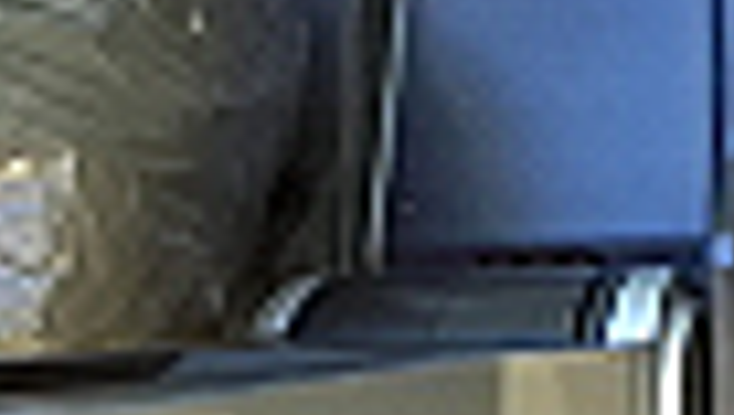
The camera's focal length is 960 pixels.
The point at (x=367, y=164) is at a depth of 19.9 inches.
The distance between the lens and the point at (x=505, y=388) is 10.0 inches.
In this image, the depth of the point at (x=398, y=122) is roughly 19.9 inches.
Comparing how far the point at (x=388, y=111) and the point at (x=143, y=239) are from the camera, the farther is the point at (x=388, y=111).
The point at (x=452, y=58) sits 19.7 inches from the camera.
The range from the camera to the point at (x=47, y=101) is 13.5 inches.
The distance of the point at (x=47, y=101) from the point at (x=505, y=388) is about 7.3 inches.
